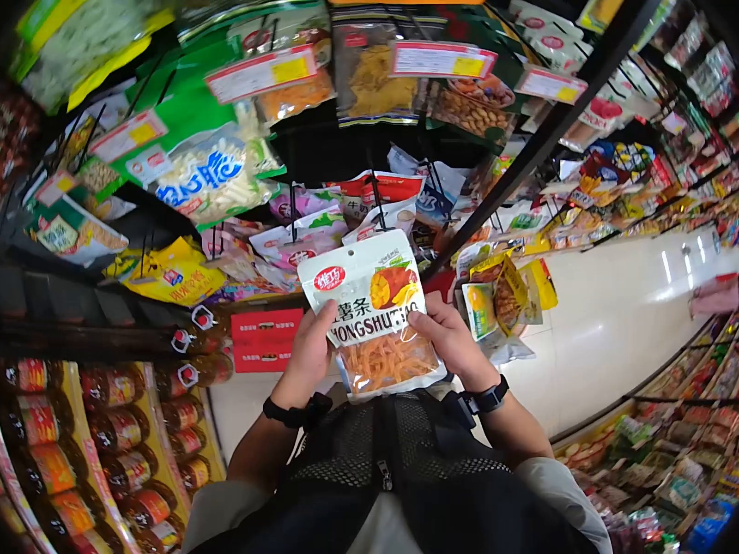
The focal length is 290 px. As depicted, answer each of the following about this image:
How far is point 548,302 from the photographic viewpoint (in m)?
0.791

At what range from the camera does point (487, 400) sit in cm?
36.1

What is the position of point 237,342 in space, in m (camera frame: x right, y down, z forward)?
(-0.584, 0.291, 1.143)

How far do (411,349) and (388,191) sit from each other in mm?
500

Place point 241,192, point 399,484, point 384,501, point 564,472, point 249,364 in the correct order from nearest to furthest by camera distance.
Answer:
point 384,501
point 399,484
point 564,472
point 241,192
point 249,364

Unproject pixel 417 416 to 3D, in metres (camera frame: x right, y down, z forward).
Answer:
(0.065, 0.189, 0.349)

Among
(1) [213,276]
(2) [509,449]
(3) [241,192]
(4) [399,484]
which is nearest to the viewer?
(4) [399,484]

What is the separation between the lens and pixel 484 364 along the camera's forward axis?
14.40 inches

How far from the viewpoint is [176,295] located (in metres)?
0.791

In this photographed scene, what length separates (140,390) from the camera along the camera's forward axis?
2.461ft

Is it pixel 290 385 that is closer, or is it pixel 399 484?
pixel 399 484

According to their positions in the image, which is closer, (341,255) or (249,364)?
(341,255)

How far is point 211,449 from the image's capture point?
1.059 m

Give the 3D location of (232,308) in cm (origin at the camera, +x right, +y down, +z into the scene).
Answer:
(-63.6, 14.8, 121.3)

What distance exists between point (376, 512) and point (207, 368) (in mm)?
1243

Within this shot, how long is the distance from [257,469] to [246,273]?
1.978 ft

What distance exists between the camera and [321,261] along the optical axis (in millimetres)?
386

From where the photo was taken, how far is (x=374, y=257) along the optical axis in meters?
0.386

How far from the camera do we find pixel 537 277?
0.788 m

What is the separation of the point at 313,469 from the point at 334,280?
241 mm

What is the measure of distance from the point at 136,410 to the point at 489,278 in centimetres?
139.7

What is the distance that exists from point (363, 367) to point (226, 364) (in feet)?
3.787

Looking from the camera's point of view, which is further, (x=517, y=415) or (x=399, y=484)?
(x=517, y=415)
